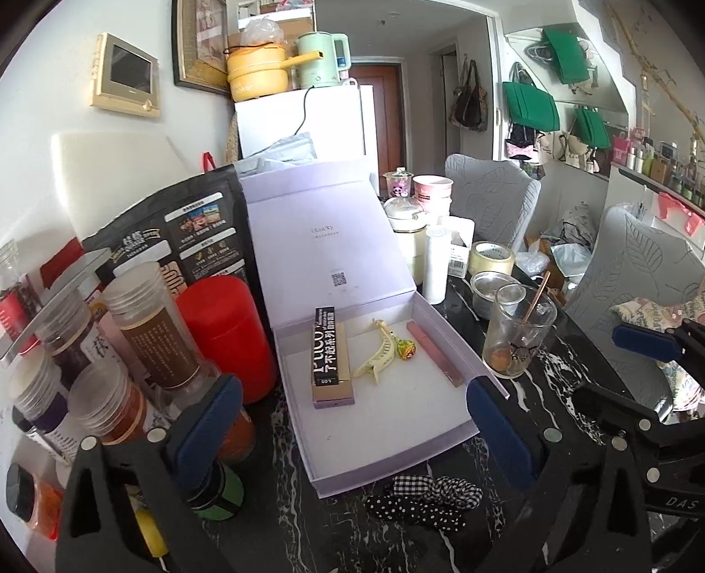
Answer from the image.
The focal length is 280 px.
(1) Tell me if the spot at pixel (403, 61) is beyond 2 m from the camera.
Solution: Yes.
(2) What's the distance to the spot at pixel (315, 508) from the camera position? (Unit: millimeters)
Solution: 212 mm.
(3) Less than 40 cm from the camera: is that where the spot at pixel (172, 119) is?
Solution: No.
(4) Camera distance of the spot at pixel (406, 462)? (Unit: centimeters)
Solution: 23.6 cm.
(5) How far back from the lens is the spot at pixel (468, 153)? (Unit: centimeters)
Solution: 207.1 cm.
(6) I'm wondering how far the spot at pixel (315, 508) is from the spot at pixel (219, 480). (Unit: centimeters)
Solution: 10.0 cm.
